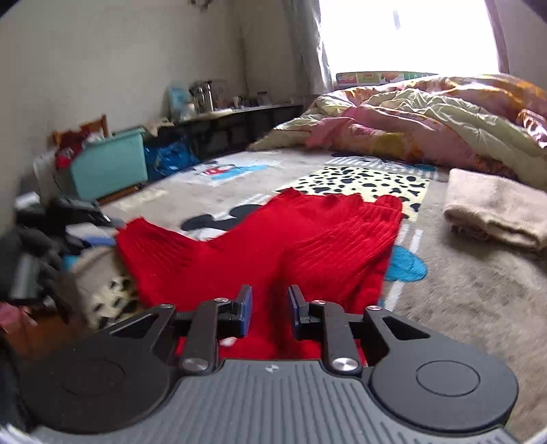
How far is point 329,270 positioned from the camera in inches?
9.00

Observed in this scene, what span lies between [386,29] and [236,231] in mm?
1926

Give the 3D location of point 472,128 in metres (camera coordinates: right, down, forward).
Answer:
(0.587, -0.301, 0.521)

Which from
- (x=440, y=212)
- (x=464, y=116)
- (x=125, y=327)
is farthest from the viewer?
(x=464, y=116)

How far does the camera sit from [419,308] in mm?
210

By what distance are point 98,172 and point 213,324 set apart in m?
1.392

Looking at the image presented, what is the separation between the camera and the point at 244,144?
235.9 centimetres

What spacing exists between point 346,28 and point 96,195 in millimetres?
2053

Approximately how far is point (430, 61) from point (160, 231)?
6.217 feet

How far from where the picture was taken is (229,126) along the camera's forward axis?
7.445ft

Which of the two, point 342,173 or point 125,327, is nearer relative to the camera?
point 125,327

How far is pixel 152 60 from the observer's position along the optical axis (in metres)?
1.519

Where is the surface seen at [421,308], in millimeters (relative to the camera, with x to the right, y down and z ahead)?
(146, 75, 209)

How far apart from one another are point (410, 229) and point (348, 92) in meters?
1.152

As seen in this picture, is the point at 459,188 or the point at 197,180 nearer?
the point at 459,188

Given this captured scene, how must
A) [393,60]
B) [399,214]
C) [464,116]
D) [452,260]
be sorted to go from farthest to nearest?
1. [393,60]
2. [464,116]
3. [399,214]
4. [452,260]

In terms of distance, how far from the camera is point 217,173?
0.787 metres

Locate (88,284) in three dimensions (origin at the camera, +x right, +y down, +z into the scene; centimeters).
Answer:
(-28.3, 8.1, 31.3)

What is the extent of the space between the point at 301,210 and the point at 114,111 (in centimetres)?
178.4

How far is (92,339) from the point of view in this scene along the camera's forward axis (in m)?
0.056

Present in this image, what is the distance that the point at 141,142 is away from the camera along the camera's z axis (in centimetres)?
124.4

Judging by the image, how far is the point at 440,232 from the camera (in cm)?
32.2

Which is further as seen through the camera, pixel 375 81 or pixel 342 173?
pixel 375 81
